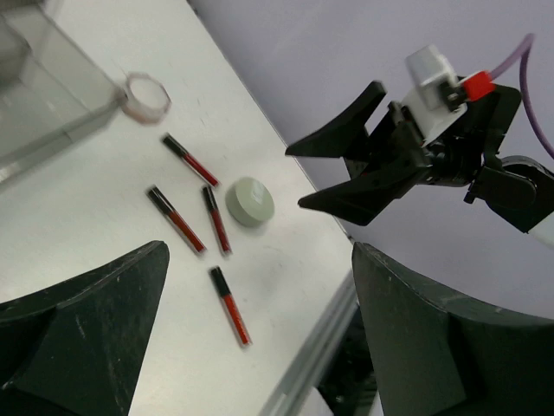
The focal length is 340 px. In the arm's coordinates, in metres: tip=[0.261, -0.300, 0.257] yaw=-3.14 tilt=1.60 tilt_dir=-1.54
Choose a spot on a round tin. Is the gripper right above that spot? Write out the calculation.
Round tin: pixel (250, 201)
Where the gripper would land: (66, 369)
Offset right in the image ≈ 0.148 m
Offset up in the image ≈ 0.258 m
Image right, in the arm's axes = (cos(yaw), sin(yaw)) = (cos(-3.14), sin(-3.14)) = (-1.000, -0.002)
Image up, in the arm's axes = (-sin(yaw), cos(yaw)) = (0.002, -1.000)
Move = offset right × image right + offset up × image up = 0.148 × (-1.000, -0.002) + 0.258 × (0.002, -1.000) = (-0.147, -0.258) m
New position = tip + move = (0.261, -0.300) + (-0.147, -0.258) = (0.114, -0.558) m
Distance to move = √((-0.147)² + (-0.258)²) = 0.297 m
Lined up (within 0.02 m)? 0.297 ≥ 0.02, so no
